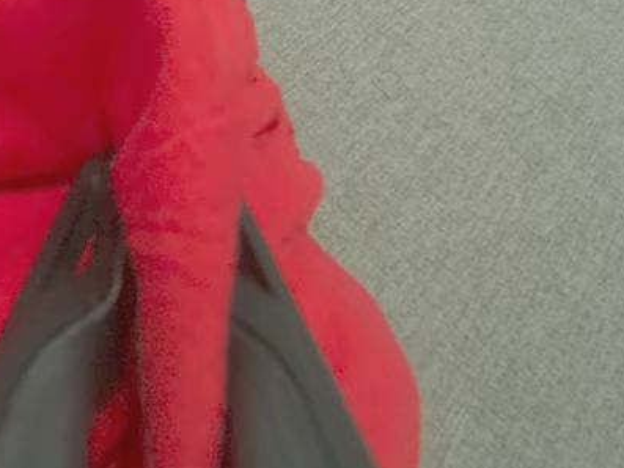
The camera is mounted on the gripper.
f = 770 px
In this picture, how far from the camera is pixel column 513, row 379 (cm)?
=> Around 20.9 cm.
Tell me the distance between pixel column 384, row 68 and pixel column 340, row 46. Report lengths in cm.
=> Best guess: 1.5 cm.
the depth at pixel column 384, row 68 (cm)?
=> Estimated at 24.7 cm.
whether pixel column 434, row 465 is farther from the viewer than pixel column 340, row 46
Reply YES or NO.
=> NO
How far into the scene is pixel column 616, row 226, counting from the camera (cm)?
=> Roughly 25.9 cm from the viewpoint.
